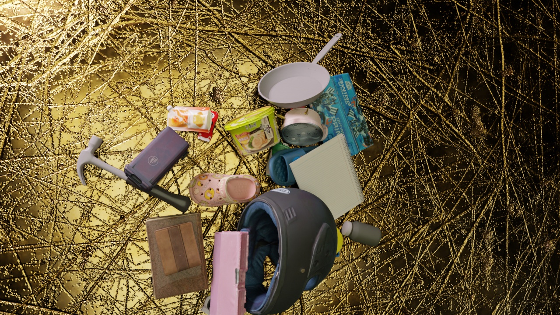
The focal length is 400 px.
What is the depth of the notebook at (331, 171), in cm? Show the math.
Edges: (314, 149), (350, 210)
Physical span across the line of sight ~ 20.2 cm
Span in the image = sqrt((350 - 314)**2 + (210 - 149)**2) = 71 px
Distance from the camera = focal length * physical span / span in the image = 400 * 20.2 / 71 = 113.8 cm
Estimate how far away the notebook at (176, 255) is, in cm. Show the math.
Edges: (172, 215), (181, 294)
Physical span across the line of sight ~ 21.5 cm
Span in the image = sqrt((181 - 172)**2 + (294 - 215)**2) = 80 px
Distance from the camera = focal length * physical span / span in the image = 400 * 21.5 / 80 = 107.5 cm
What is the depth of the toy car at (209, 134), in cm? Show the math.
Edges: (216, 111), (203, 140)
Physical span across the line of sight ~ 8.9 cm
Span in the image = sqrt((216 - 203)**2 + (140 - 111)**2) = 32 px
Distance from the camera = focal length * physical span / span in the image = 400 * 8.9 / 32 = 111.2 cm
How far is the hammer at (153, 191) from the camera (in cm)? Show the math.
Edges: (87, 144), (186, 210)
Physical span across the line of sight ~ 31.6 cm
Span in the image = sqrt((186 - 87)**2 + (210 - 144)**2) = 119 px
Distance from the camera = focal length * physical span / span in the image = 400 * 31.6 / 119 = 106.2 cm
